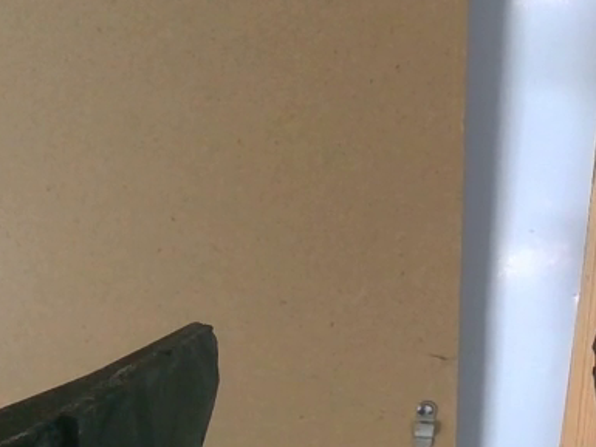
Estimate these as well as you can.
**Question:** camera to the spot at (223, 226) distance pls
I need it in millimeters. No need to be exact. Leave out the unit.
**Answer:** 249

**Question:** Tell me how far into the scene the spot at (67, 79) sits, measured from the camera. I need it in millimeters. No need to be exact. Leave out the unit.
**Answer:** 243

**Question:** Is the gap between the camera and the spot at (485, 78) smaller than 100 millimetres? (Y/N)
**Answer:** N

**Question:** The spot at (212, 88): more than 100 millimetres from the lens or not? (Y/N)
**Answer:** Y

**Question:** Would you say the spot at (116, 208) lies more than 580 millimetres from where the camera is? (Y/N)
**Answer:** N

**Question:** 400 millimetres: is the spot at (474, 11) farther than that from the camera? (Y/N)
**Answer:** N

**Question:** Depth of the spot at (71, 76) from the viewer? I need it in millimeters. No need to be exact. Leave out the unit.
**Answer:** 242

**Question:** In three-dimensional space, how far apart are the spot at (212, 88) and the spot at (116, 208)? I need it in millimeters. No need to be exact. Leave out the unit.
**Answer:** 56

